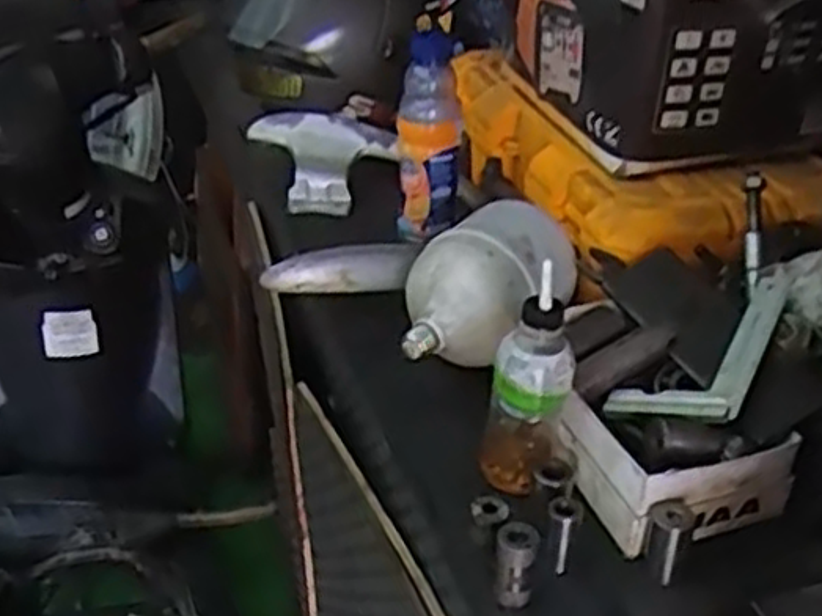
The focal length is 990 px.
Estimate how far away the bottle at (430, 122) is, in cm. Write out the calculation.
Endpoints: (430, 30), (430, 238)
Real span ~ 21.1 cm
Span in the image = 238 - 30 = 208 px
Distance from the camera = focal length * real span / span in the image = 990 * 21.1 / 208 = 100.4 cm
